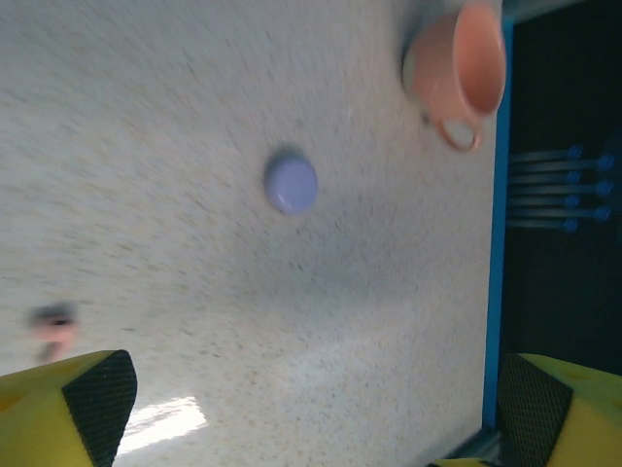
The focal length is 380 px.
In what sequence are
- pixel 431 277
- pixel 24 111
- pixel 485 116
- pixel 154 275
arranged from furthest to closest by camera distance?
pixel 431 277 → pixel 485 116 → pixel 154 275 → pixel 24 111

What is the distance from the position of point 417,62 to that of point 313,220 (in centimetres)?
20.4

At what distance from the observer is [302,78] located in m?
0.339

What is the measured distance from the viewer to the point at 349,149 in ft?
1.254

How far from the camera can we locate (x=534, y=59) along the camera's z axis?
2.017ft

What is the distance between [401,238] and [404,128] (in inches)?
5.04

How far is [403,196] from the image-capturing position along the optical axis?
444 millimetres

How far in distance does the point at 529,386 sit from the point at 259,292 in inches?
10.12

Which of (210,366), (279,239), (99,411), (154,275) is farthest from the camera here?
(279,239)

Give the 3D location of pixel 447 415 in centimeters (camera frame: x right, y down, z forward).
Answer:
(19.6, 26.2, 53.8)

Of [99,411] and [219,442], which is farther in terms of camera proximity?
[219,442]

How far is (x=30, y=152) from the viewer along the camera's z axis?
214 mm

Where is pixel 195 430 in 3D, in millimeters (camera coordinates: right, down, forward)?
(-88, 152, 288)

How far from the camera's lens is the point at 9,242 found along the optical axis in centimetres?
21.0

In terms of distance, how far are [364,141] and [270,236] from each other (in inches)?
6.00

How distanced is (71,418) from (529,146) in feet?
2.321

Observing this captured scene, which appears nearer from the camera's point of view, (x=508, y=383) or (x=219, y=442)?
(x=508, y=383)

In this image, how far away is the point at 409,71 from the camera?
1.343ft

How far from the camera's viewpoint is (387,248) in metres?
0.429

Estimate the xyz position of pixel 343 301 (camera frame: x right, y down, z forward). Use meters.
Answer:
(0.033, 0.069, 0.387)

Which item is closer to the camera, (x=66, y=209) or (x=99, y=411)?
(x=99, y=411)

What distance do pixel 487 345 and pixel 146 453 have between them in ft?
1.840

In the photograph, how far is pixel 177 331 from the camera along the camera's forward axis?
27.5 cm
